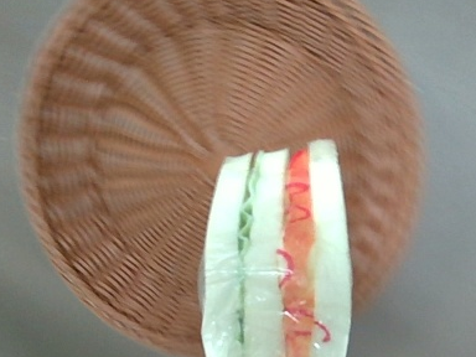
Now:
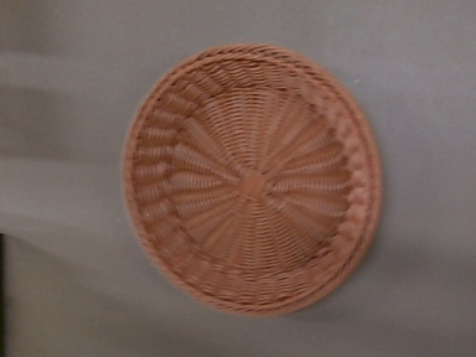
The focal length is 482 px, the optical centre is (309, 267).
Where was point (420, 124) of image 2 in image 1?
[472, 177]
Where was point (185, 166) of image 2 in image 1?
[134, 103]
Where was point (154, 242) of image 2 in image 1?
[44, 192]
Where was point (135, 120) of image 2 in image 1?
[83, 2]
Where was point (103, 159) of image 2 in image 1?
[9, 40]
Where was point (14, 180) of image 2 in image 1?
out of view
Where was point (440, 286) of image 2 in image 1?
out of view
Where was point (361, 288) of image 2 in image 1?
hidden
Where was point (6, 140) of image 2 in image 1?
out of view
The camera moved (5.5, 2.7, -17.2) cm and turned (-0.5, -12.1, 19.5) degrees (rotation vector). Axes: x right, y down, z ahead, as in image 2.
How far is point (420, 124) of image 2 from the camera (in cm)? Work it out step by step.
In image 1: (472, 177)
Lens distortion: small
Without the rotation = (472, 177) rotated by (0.5, 12.1, -19.5) degrees = (548, 92)
Shift in x = 548 - 420 = 128 px
Pixels from centre = 548 - 309 = 239 px
Depth = (focal length × move right - pixels from centre × move ahead) / shift = (482 × 5.5 - 239 × (-17.2)) / 128 = (2651 - (-4110.8)) / 128 = 6761.8 / 128 = 52.8 cm
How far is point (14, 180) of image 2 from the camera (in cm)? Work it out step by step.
In image 1: out of view, so can't triangulate
Estimated depth ≈ 63.3 cm
